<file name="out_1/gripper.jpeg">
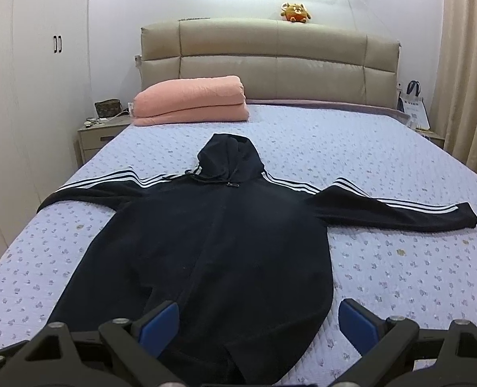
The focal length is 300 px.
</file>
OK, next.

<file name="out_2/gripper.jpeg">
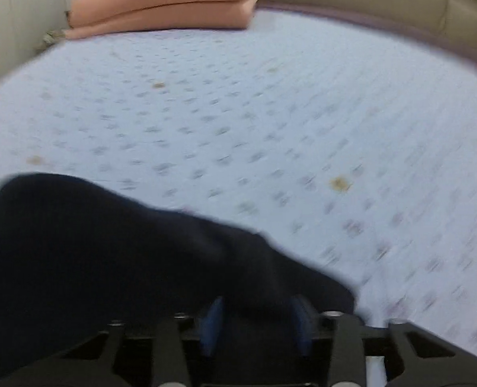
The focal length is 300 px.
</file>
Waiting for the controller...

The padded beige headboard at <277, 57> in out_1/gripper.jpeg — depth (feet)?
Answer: 6.5
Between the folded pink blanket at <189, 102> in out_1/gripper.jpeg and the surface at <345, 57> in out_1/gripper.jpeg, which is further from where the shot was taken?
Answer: surface at <345, 57> in out_1/gripper.jpeg
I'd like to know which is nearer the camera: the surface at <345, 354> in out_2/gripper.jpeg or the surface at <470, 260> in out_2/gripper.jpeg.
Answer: surface at <345, 354> in out_2/gripper.jpeg
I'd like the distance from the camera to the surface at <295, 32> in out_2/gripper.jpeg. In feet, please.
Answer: 2.6
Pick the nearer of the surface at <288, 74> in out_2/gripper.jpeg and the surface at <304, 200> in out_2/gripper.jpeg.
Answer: surface at <304, 200> in out_2/gripper.jpeg
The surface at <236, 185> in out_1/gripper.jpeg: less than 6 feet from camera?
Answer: Yes.
